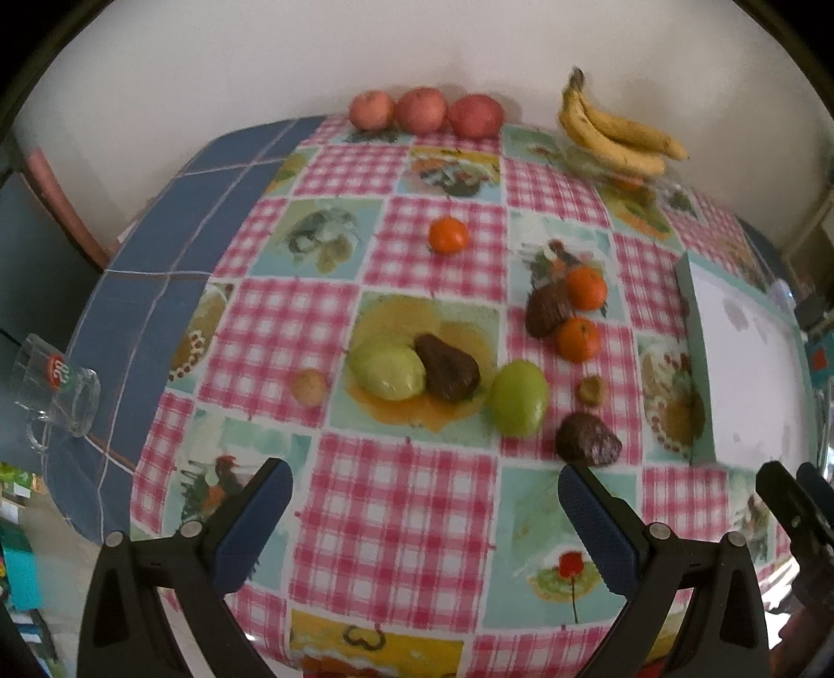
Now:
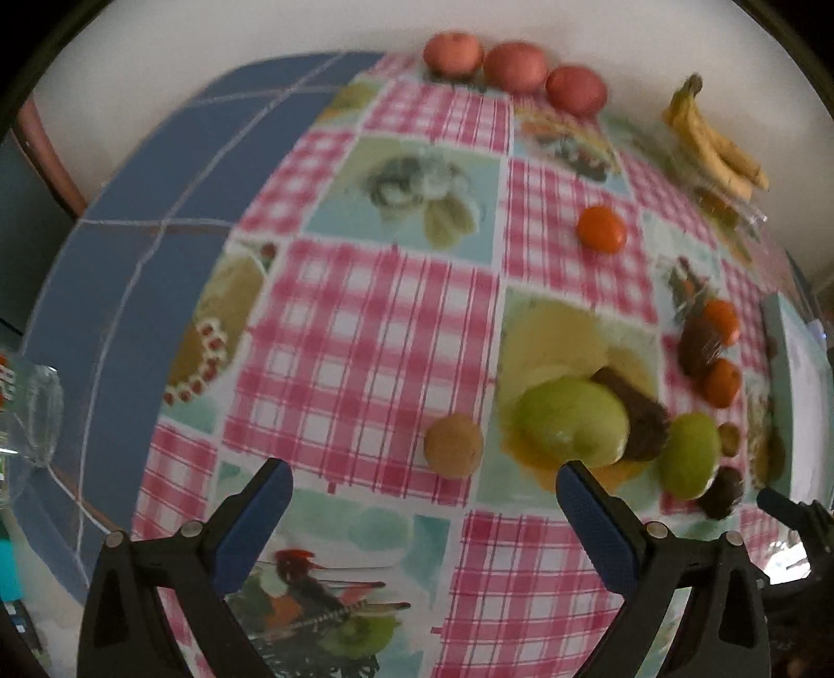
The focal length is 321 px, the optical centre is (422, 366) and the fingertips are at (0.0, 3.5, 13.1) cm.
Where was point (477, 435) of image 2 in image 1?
[330, 385]
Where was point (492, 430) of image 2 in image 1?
[341, 381]
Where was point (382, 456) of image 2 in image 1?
[277, 399]
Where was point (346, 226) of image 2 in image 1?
[273, 267]
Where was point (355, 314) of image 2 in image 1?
[271, 320]
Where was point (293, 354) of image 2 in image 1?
[237, 346]
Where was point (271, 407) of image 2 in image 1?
[224, 375]
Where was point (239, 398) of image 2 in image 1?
[208, 372]
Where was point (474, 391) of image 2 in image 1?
[332, 358]
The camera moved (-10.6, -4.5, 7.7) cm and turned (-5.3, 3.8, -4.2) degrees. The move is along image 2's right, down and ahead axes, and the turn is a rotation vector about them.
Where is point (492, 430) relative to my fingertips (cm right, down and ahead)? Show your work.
Match in image 1: (341, 381)
Lens distortion: small
With the camera's turn undone = (341, 381) rotated by (5.3, -3.8, 4.2) degrees = (318, 344)
Parallax in x = 318 − 492 = -174 px
Pixels from centre = 318 − 422 = -104 px
Depth = (focal length × move right − pixels from centre × move ahead) ÷ parallax = (321 × (-10.6) − (-104) × 7.7) ÷ (-174) = (-3402.6 − (-800.8)) ÷ (-174) = -2601.8 ÷ (-174) = 15.0 cm
Right of the camera = (x − centre x) × depth ÷ focal length = (492 − 422) × 15.0 ÷ 321 = 3.3 cm
Down from the camera = (y − centre y) × depth ÷ focal length = (430 − 366) × 15.0 ÷ 321 = 3.0 cm
Offset = (right, down, depth) − fingertips = (3.3, 3.0, 15.0) − (0.0, 3.5, 13.1) = (3.3, -0.5, 1.9) cm
Would closing now pinch that exact spot? no
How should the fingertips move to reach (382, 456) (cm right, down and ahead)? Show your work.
Match in image 1: (277, 399)
Lens distortion: too large to triangulate
Depth ≈ 13.7 cm
Right of the camera ≈ -1.8 cm
Down from the camera ≈ 4.0 cm
Offset = (right, down, depth) − fingertips = (-1.8, 4.0, 13.7) − (0.0, 3.5, 13.1) = (-1.8, 0.5, 0.6) cm
Would closing now pinch that exact spot? maybe
